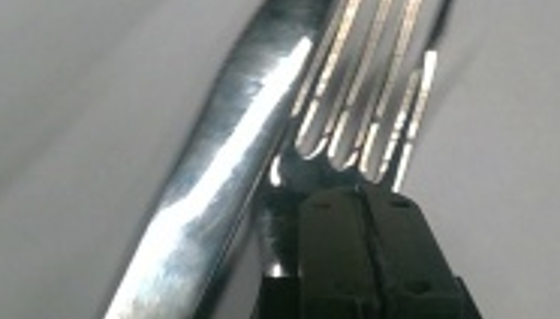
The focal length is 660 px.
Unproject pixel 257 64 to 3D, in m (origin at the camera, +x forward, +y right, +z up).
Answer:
(0.117, -0.004, 0.017)

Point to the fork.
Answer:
(374, 64)

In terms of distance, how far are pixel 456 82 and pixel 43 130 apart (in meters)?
0.081

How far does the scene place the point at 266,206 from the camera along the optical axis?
0.325 feet

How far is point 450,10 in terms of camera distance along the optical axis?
0.143 meters

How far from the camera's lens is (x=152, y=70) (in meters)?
0.129

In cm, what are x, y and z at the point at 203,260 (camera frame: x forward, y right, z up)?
(10.7, -1.3, -1.7)

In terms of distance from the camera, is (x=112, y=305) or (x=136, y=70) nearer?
(x=112, y=305)

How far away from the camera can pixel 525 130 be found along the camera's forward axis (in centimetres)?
13.0

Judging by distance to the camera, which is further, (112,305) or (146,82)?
(146,82)

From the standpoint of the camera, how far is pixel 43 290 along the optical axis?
0.107 metres

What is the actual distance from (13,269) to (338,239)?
5.7 centimetres

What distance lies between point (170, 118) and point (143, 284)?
33 millimetres

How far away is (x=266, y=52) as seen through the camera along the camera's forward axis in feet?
0.387

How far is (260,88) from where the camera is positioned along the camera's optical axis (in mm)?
111

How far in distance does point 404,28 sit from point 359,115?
1.38 inches

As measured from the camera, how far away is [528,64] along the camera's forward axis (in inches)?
5.43
